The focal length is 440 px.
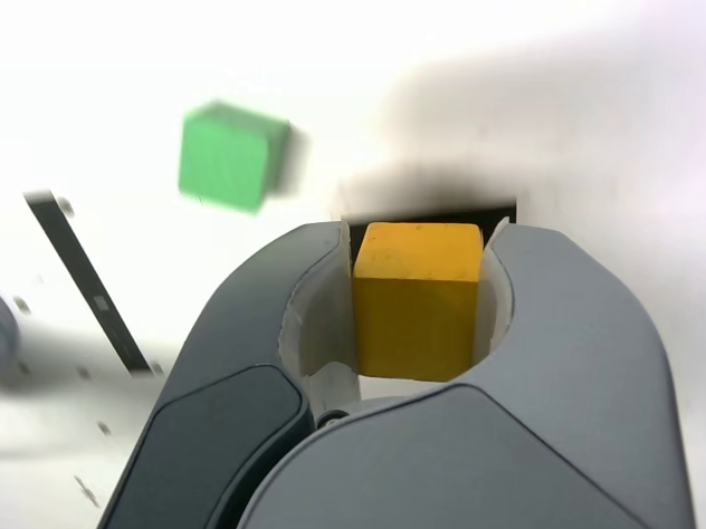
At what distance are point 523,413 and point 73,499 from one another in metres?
0.545

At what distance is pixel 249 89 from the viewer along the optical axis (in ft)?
0.718

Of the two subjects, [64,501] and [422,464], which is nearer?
[422,464]

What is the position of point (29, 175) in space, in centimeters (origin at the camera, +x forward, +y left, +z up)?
(25.5, 19.2, 5.3)

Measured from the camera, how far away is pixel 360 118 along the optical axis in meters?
0.222

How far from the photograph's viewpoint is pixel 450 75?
0.208m

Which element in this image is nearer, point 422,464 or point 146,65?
point 422,464

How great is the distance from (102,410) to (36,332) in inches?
3.44

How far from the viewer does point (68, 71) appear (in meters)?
0.222

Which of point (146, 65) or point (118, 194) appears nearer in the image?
point (146, 65)

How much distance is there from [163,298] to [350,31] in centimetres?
20.5

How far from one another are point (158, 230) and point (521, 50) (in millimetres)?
222

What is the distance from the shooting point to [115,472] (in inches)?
16.20

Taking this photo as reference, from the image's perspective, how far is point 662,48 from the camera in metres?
0.195

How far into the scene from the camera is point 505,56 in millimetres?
202

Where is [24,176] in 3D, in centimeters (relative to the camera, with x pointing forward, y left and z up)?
(25.6, 19.6, 5.2)

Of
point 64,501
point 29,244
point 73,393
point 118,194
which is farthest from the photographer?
point 64,501

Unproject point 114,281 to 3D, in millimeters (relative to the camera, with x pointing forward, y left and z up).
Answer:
(291, 161, -12)

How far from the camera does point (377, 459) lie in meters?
0.056

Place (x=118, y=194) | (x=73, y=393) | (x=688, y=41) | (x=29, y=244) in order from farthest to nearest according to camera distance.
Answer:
(x=73, y=393) → (x=29, y=244) → (x=118, y=194) → (x=688, y=41)

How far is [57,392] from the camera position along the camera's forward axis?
1.171 ft

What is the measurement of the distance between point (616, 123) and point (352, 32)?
0.442ft

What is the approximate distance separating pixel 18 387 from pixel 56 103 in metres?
0.258
